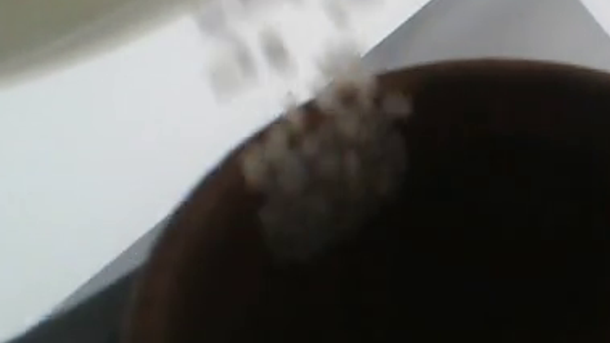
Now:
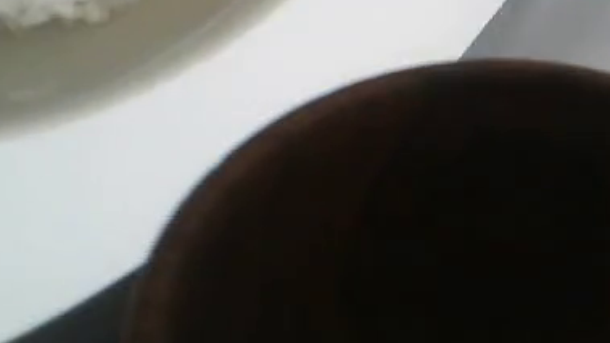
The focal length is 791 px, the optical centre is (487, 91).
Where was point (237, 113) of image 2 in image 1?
[106, 98]
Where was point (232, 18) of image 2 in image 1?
[134, 18]
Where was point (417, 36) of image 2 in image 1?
[311, 44]
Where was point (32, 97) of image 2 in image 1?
out of view
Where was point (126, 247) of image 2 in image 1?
out of view
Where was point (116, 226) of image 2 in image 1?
out of view
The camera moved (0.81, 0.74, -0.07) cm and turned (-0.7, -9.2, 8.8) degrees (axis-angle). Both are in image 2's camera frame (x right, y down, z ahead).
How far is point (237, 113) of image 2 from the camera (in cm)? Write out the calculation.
Same point in image 1: (106, 98)
Lens distortion: small
Corrected for the turn = (106, 98) rotated by (0.7, 9.2, -8.8) degrees = (256, 134)
Disparity in y = 134 - 113 = 21 px
Pixels from centre = 134 - 91 = 43 px
Depth = (focal length · move down - pixels from centre · move ahead) / disparity = (791 · 0.74 - 43 · (-0.07)) / 21 = (585.34 - (-3.01)) / 21 = 588.35 / 21 = 28.0 cm
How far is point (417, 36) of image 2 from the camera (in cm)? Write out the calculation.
Same point in image 1: (311, 44)
Lens distortion: small
Corrected for the turn = (311, 44) rotated by (0.7, 9.2, -8.8) degrees = (435, 53)
Disparity in x = 435 - 417 = 18 px
Pixels from centre = 435 - 487 = -52 px
Depth = (focal length · move right - pixels from centre · move ahead) / disparity = (791 · 0.81 - (-52) · (-0.07)) / 18 = (640.71 - 3.64) / 18 = 637.07 / 18 = 35.4 cm
